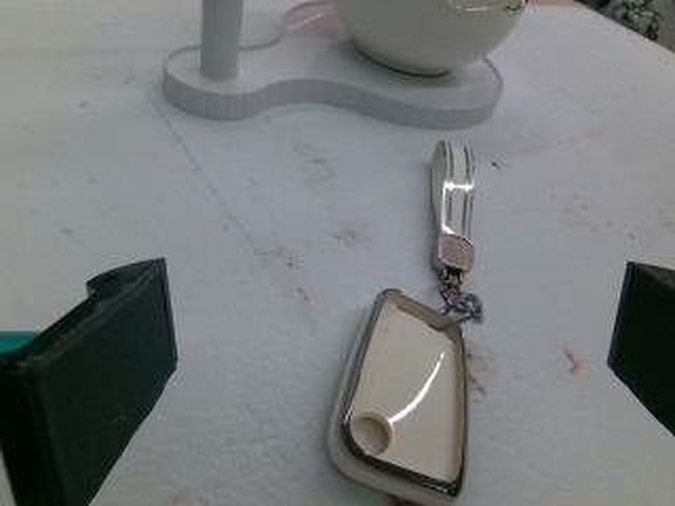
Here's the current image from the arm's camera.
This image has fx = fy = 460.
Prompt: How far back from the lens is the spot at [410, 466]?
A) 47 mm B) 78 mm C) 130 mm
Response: C

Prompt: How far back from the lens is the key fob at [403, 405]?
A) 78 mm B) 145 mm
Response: B

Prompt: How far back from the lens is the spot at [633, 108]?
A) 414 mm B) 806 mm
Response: A

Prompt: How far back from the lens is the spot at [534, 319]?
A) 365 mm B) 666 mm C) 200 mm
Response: C

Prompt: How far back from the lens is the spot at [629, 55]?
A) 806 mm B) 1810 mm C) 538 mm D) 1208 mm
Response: C

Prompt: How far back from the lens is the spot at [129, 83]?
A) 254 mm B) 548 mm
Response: A

